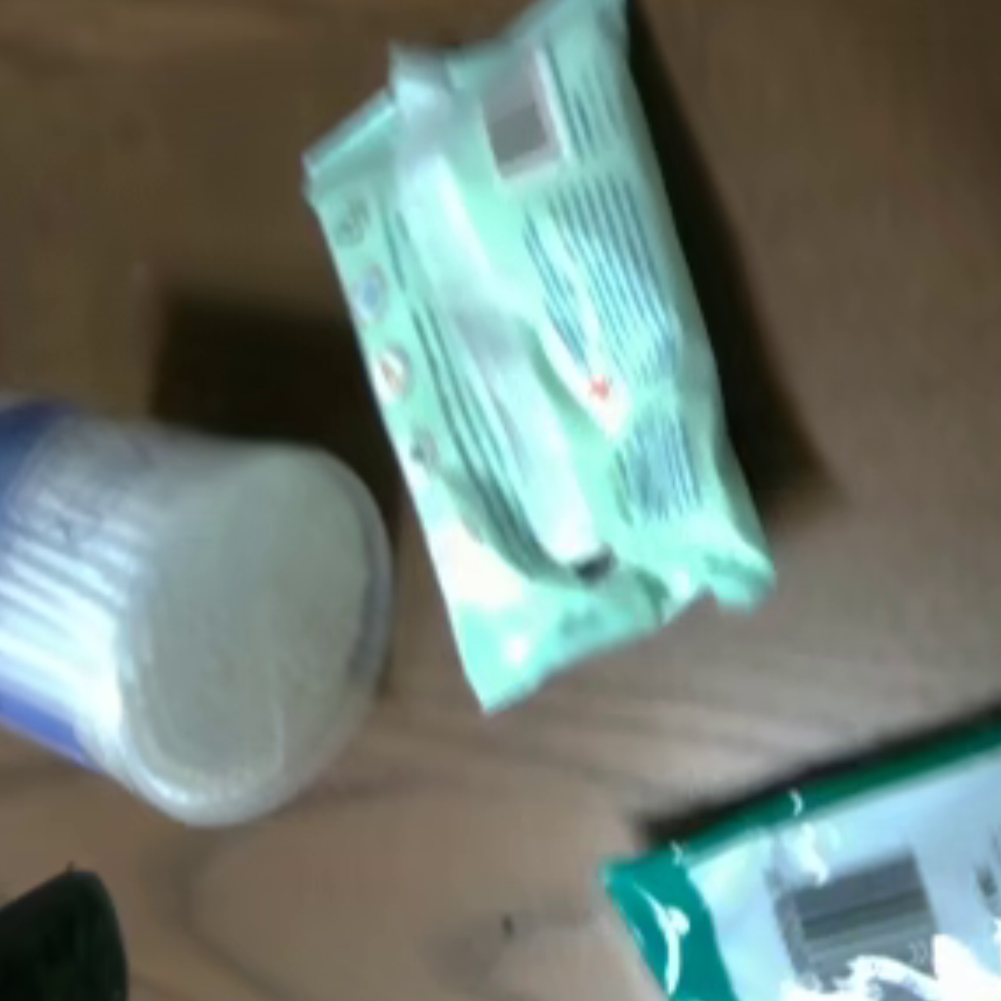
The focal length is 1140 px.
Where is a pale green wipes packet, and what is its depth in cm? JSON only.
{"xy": [481, 187], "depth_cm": 22.3}
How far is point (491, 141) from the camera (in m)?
0.223
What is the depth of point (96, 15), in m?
0.287
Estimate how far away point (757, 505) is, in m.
0.234
